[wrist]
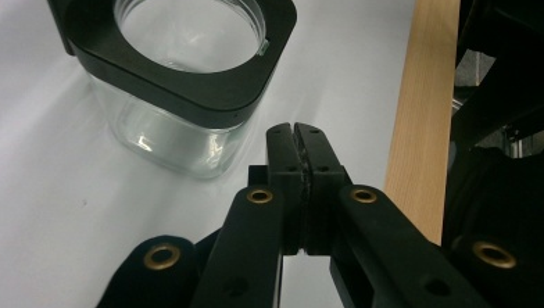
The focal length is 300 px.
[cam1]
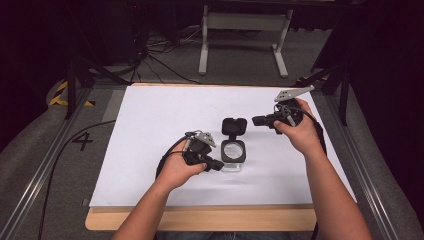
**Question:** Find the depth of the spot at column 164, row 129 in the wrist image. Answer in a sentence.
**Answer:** Measured from the camera, the spot at column 164, row 129 in the wrist image is 18.1 cm away.

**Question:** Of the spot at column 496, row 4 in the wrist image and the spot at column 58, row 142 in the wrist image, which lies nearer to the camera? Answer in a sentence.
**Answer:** Of the spot at column 496, row 4 in the wrist image and the spot at column 58, row 142 in the wrist image, nearest the camera position is the spot at column 58, row 142 in the wrist image.

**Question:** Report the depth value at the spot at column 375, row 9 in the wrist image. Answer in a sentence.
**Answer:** The depth of the spot at column 375, row 9 in the wrist image is 29.3 cm.

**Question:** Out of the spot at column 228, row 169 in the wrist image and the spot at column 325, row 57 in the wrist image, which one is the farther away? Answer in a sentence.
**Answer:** Between the spot at column 228, row 169 in the wrist image and the spot at column 325, row 57 in the wrist image, the more distant from the lens is the spot at column 325, row 57 in the wrist image.

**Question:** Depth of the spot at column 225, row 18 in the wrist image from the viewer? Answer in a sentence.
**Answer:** The camera depth at the spot at column 225, row 18 in the wrist image is 23.5 cm.

